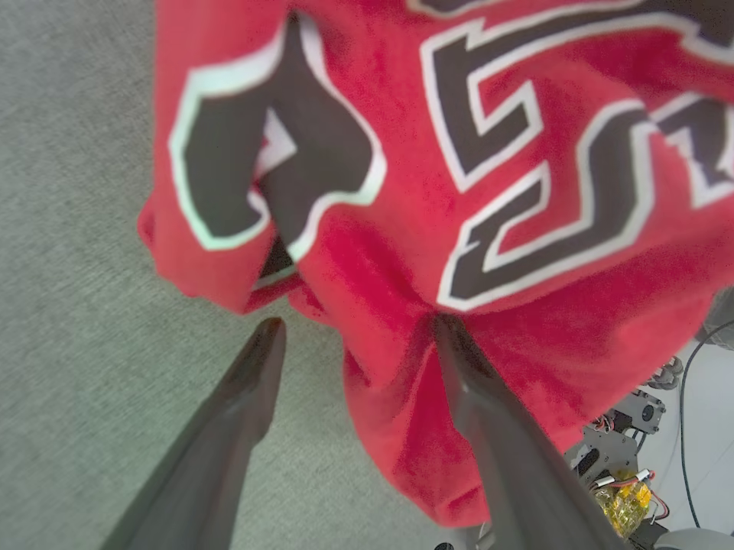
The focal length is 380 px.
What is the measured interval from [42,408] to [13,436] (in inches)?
0.51

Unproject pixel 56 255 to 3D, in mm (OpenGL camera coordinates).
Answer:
(-99, 6, -116)

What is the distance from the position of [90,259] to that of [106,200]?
0.065 ft

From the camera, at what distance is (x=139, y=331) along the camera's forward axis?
0.127 meters

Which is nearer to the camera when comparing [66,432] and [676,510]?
[66,432]

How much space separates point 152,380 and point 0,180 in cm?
7.9

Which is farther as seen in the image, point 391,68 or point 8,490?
point 8,490

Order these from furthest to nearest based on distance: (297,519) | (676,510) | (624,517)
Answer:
(676,510) → (624,517) → (297,519)

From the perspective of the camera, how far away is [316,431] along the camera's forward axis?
0.156 m

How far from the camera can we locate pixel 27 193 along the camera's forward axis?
0.113m

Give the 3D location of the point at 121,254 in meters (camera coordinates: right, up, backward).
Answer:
(-0.081, 0.007, -0.122)

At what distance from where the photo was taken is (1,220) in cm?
11.1

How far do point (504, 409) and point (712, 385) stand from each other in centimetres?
109.2

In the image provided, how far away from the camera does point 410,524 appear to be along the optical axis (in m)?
0.186

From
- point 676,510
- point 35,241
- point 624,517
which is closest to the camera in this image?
point 35,241

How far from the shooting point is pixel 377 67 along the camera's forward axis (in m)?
0.069

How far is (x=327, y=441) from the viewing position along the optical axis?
159 millimetres

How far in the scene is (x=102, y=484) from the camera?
5.12 inches

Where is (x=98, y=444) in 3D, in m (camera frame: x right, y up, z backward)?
(-0.093, -0.059, -0.127)

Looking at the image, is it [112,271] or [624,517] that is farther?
[624,517]

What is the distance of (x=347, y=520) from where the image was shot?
0.171 meters

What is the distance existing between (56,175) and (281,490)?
0.142m
